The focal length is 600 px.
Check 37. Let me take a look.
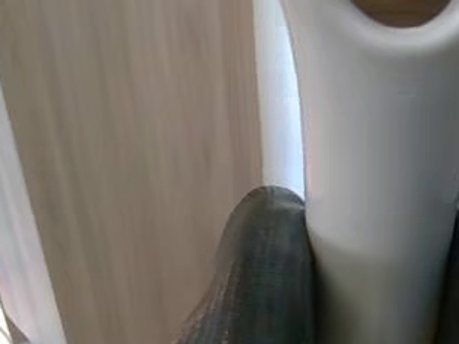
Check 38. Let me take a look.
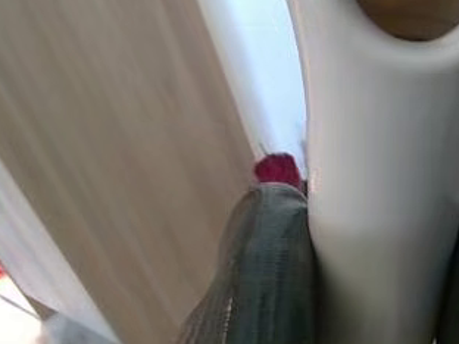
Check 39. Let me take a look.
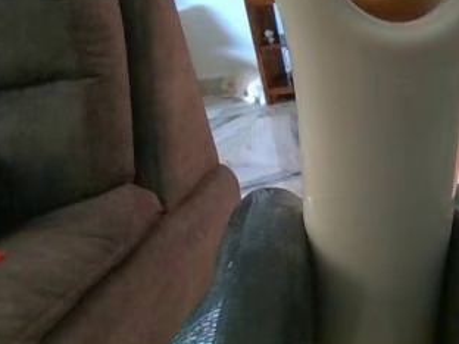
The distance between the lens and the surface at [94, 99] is 90 centimeters.
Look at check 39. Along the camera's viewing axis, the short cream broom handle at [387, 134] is 7 centimeters out.
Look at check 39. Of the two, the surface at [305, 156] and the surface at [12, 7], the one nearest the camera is the surface at [305, 156].
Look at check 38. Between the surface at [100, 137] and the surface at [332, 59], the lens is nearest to the surface at [332, 59].
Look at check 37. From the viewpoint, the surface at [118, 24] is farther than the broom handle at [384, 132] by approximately 88 centimeters.
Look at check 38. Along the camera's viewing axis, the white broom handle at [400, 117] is 6 centimeters out.
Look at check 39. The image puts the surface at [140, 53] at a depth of 97 centimeters.
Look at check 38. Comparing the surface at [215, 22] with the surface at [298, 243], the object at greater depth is the surface at [215, 22].
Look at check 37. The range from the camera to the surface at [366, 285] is 8 centimeters.
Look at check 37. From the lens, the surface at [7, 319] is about 136 centimeters away.
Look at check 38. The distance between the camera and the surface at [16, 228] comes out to 108 centimeters.
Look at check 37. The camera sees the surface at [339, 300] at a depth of 8 centimeters.
